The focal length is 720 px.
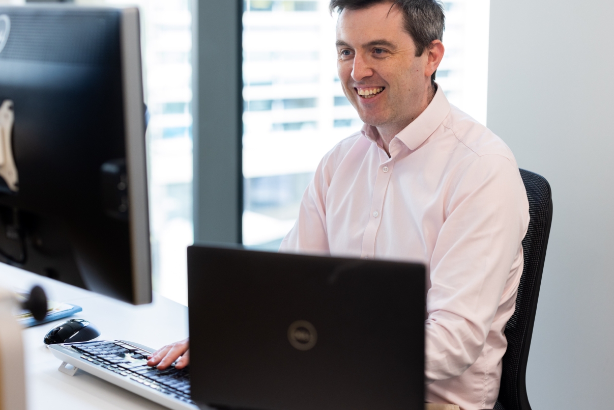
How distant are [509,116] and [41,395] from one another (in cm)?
142

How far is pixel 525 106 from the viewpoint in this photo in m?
1.99

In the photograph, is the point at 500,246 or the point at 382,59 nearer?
the point at 500,246

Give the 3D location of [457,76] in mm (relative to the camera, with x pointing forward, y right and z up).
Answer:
(3193, 678, 581)

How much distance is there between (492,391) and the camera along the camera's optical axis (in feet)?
4.84

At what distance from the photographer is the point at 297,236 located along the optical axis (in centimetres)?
186

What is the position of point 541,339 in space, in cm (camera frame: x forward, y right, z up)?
(202, 67, -38)

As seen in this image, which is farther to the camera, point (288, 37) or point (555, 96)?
point (288, 37)

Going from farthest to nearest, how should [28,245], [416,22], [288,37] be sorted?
[288,37] → [416,22] → [28,245]

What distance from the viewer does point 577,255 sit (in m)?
1.89

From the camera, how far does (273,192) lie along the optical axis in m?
3.45

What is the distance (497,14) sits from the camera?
204 cm

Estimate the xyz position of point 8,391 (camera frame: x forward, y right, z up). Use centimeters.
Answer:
(71, -28, -18)

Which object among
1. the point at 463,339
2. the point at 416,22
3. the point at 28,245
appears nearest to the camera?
the point at 28,245

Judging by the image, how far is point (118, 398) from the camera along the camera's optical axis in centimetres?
122

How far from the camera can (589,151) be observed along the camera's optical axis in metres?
1.83

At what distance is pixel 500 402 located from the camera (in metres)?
1.48

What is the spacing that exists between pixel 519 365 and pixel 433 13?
825 mm

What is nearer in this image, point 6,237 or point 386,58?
point 6,237

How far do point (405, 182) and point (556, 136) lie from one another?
54cm

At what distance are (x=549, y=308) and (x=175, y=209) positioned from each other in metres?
2.04

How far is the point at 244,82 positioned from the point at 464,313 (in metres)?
1.65

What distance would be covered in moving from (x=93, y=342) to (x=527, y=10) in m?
1.41
